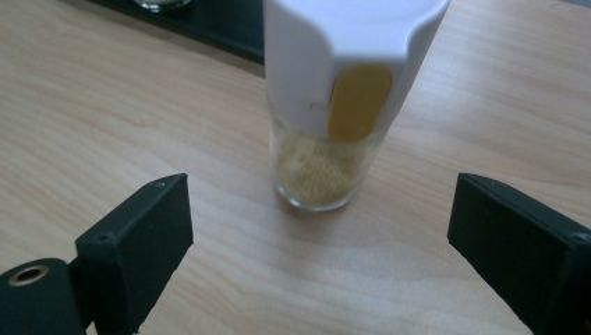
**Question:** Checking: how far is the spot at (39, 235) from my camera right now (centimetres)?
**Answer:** 17.9 cm.

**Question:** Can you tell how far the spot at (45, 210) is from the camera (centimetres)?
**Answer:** 18.7 cm.

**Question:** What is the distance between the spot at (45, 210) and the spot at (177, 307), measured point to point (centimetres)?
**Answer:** 10.7 cm.

